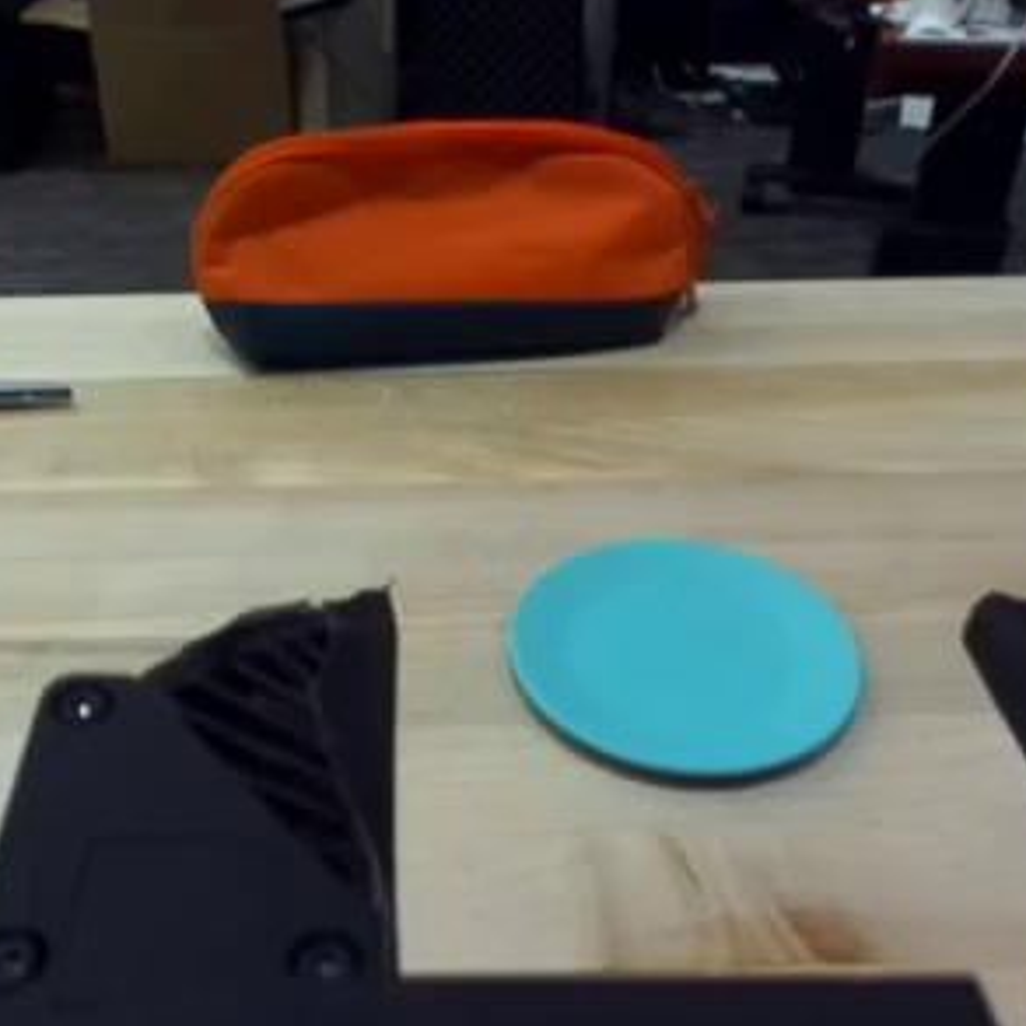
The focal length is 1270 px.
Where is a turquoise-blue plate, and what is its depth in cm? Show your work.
Pixel: (681, 656)
Edge pixels: (513, 661), (859, 661)
Apparent size = 859 − 513 = 346 px
Real size ≈ 11.4 cm
Depth = focal length × real size / apparent size = 1270 × 11.4 / 346 = 41.8 cm
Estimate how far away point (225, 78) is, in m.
3.119
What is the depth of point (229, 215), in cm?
57.5
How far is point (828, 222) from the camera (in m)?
2.675
